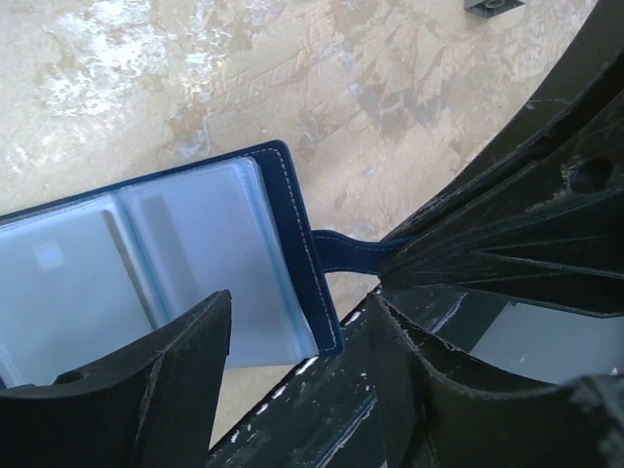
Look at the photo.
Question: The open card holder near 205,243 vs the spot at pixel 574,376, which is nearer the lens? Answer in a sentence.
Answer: Of the two, the open card holder near 205,243 and the spot at pixel 574,376, the one nearest the camera is the open card holder near 205,243.

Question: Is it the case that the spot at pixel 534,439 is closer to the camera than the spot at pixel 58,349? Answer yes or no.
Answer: yes

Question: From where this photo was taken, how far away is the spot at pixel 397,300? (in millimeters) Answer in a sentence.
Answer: In camera coordinates, the spot at pixel 397,300 has a depth of 276mm.

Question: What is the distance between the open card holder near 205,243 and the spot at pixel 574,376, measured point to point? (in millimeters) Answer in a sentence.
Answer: The segment joining the open card holder near 205,243 and the spot at pixel 574,376 has a length of 481mm.

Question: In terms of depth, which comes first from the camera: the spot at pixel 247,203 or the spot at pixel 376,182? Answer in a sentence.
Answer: Checking the spot at pixel 247,203 against the spot at pixel 376,182, the one with less depth is the spot at pixel 247,203.

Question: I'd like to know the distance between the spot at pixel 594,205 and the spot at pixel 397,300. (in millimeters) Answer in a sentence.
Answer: The spot at pixel 594,205 and the spot at pixel 397,300 are 190mm apart.

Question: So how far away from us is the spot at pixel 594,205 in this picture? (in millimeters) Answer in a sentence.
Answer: The spot at pixel 594,205 appears at a camera distance of 94mm.

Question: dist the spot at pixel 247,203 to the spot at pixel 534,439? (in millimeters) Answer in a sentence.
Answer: The Euclidean distance from the spot at pixel 247,203 to the spot at pixel 534,439 measures 126mm.

